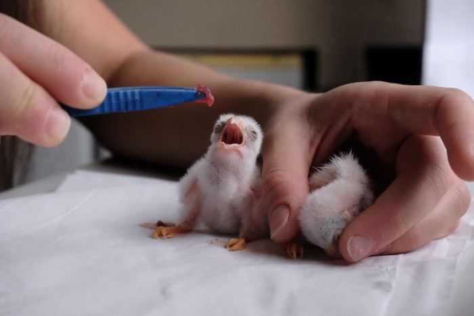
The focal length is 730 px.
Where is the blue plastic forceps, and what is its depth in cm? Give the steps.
Position in the image: (143, 99)
Edge pixels: (63, 107), (210, 91)
Size in pixels = √((210 − 63)² + (107 − 91)²) = 148 px
Real size ≈ 6.5 cm
Depth = focal length × real size / size in pixels = 730 × 6.5 / 148 = 32.1 cm
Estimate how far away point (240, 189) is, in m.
0.389
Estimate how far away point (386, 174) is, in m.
0.379
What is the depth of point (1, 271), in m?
0.319
